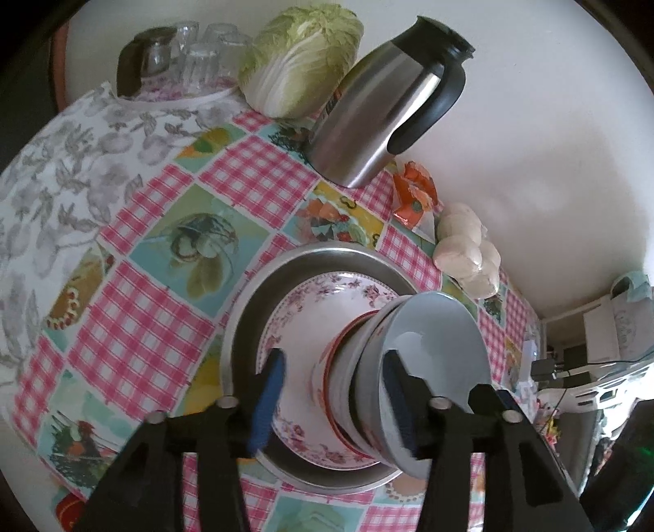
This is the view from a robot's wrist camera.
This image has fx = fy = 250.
Prompt: Give the depth of the metal tray at pixel (245, 327) relative to the camera. I need it in cm. Tell me briefly.
Response: I'd estimate 17.3 centimeters.

Prompt: What's the z-distance of the top pale blue bowl at pixel (433, 360) from the camera? I need it in cm. Tell me briefly.
Response: Estimated at 15.8 centimeters.

Prompt: Depth of the table at pixel (155, 311) from the viewer? I need it in cm. Tell me briefly.
Response: It's roughly 19.1 centimeters from the lens.

Prompt: Checking: how far is the surface at (363, 307) from my camera right now? I need it in cm. Tell me briefly.
Response: Depth: 25.3 centimeters.

Prompt: Depth reading at the floral plate at pixel (302, 323)? I need it in cm. Tell me briefly.
Response: About 21.7 centimeters from the camera.

